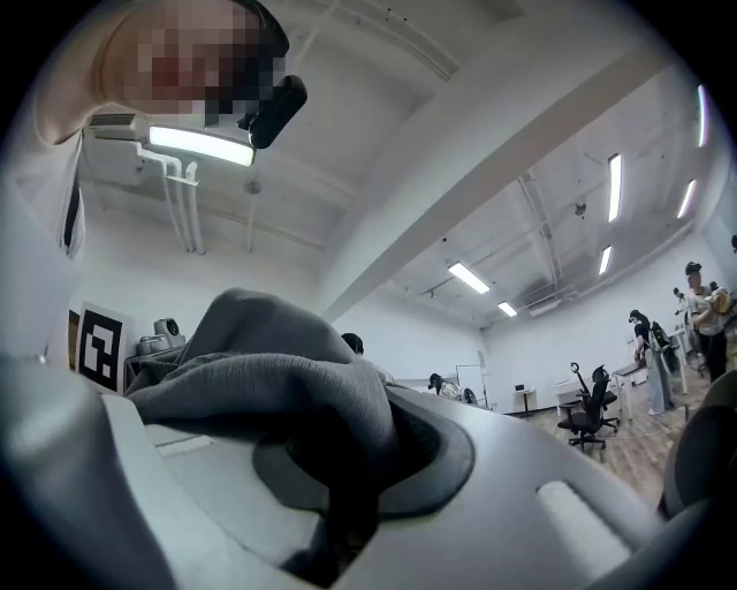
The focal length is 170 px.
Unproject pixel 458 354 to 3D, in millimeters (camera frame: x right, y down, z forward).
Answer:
(2657, 1588, 4523)

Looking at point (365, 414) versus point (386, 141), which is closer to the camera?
point (365, 414)

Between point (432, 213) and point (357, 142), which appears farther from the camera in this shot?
point (357, 142)

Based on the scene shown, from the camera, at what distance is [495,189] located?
2.562ft

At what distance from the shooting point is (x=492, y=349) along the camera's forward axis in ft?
17.417

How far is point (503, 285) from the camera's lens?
3.982 metres

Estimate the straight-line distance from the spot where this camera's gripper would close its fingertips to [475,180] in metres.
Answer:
1.139

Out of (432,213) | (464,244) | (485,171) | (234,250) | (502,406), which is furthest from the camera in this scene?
(502,406)

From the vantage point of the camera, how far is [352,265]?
5.670ft

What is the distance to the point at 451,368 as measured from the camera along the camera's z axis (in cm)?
415.2

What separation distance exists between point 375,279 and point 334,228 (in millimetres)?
1460

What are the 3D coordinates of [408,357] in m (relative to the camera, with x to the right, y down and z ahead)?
(0.887, 1.236, 3.497)

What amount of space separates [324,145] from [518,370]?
7369 millimetres

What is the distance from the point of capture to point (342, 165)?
1.850m

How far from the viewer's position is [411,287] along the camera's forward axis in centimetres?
387.7

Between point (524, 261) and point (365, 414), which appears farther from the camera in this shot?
point (524, 261)

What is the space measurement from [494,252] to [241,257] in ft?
14.527

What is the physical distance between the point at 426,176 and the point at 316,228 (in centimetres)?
195.6

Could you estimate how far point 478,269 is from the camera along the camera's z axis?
11.417ft

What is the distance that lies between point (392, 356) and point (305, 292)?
2012 mm

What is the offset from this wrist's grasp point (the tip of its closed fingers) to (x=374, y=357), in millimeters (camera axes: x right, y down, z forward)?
(170, 1019, 2966)

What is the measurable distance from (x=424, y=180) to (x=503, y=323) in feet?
20.647

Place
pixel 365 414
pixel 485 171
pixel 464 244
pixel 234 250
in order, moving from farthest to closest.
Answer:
pixel 464 244 → pixel 234 250 → pixel 485 171 → pixel 365 414

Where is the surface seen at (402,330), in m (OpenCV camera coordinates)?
(0.790, 0.679, 3.690)

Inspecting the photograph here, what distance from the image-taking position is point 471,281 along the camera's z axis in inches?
109.68

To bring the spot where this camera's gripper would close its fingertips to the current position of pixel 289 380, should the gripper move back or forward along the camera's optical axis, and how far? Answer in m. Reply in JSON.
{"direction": "back", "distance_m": 0.036}

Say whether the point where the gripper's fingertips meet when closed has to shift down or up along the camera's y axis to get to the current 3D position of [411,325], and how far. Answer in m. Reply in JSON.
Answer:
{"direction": "down", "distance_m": 0.562}
